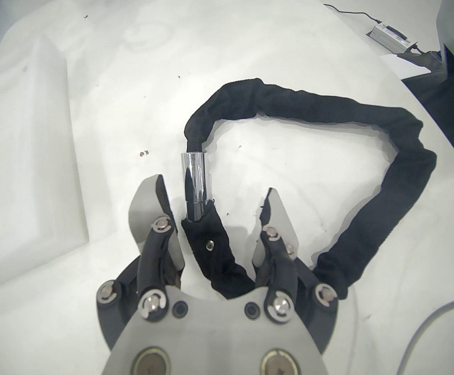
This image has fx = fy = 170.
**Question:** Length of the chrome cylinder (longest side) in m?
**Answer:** 0.047

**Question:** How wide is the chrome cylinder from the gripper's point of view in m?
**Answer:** 0.016

